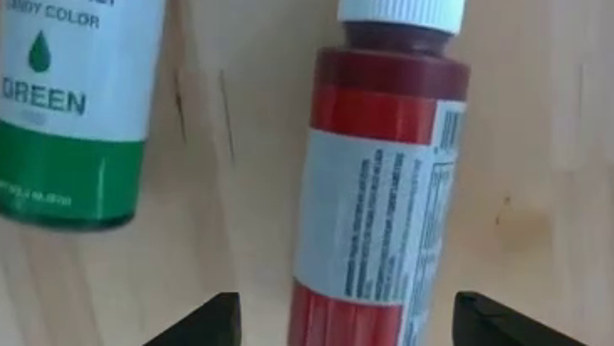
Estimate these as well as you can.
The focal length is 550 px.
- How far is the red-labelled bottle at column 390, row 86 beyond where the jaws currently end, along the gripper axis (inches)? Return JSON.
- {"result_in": 0.7}
